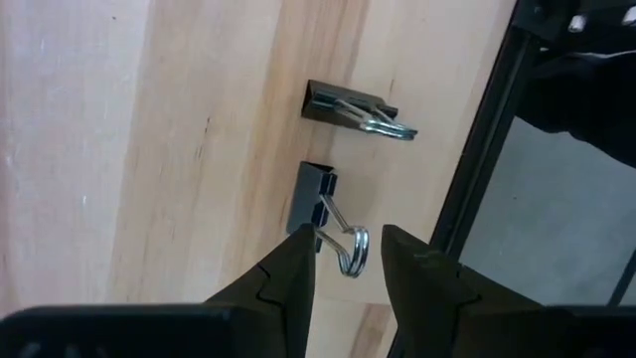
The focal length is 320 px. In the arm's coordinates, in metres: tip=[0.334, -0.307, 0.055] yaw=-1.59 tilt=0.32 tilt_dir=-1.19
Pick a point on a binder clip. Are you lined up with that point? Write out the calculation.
Binder clip: pixel (312, 202)
Where the gripper would land: (350, 238)
Gap right in the image ≈ -0.005 m
Gap up in the image ≈ 0.005 m
Image right, in the arm's axes = (cos(yaw), sin(yaw)) = (cos(-1.59), sin(-1.59)) = (-0.019, -1.000)
Image up, in the arm's axes = (-sin(yaw), cos(yaw)) = (1.000, -0.019)
Move = gap right · image right + gap up · image up = -0.005 · (-0.019, -1.000) + 0.005 · (1.000, -0.019) = (0.005, 0.005) m
New position = tip + move = (0.334, -0.307) + (0.005, 0.005) = (0.339, -0.302) m
Distance to move = √(0.005² + 0.005²) = 0.007 m
Lined up (within 0.02 m)? 0.007 < 0.02, so yes
